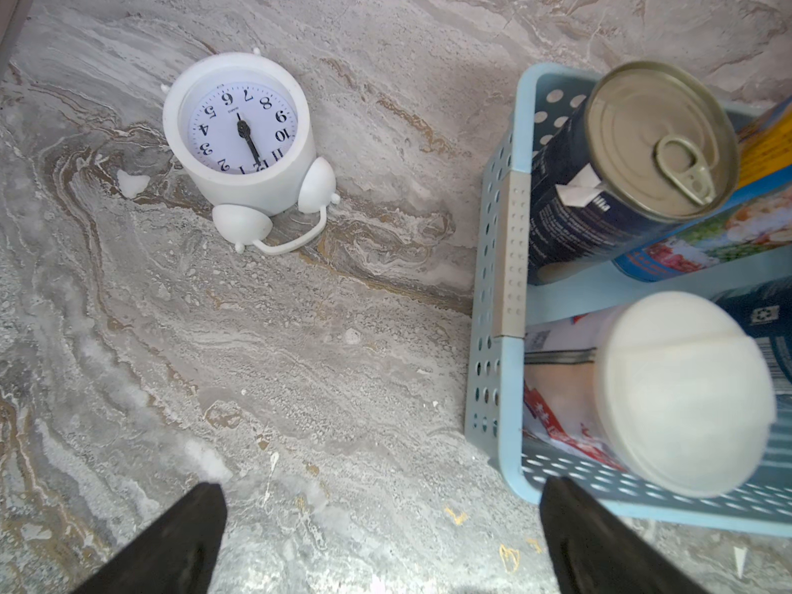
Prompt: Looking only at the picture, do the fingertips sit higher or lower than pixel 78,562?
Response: The fingertips are higher in the picture.

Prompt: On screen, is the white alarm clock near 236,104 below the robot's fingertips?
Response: Nope.

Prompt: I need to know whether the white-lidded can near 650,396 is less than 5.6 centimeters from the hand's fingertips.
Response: Nope

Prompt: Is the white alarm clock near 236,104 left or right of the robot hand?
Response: The white alarm clock near 236,104? left.

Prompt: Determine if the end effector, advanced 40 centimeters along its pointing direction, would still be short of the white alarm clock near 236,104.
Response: Nope

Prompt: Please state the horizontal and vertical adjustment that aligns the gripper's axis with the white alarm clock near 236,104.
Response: You'd move 9.5 centimeters to the left and 9.5 centimeters up.

